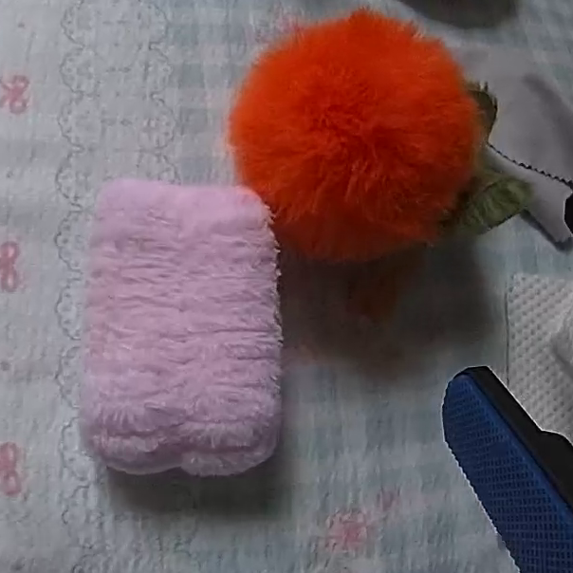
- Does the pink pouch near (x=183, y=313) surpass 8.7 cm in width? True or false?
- false
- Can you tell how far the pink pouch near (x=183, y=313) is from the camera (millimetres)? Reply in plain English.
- The estimated depth of the pink pouch near (x=183, y=313) from the camera is 139 mm.
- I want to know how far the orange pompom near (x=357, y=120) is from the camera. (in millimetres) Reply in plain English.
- Seen from the camera, the orange pompom near (x=357, y=120) lies at a depth of 140 mm.
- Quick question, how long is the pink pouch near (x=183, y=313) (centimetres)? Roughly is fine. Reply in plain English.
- The overall length of the pink pouch near (x=183, y=313) works out to 7 cm.
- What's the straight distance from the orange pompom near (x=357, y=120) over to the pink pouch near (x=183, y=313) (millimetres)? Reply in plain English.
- The vector from the orange pompom near (x=357, y=120) to the pink pouch near (x=183, y=313) has a length of 63 mm.
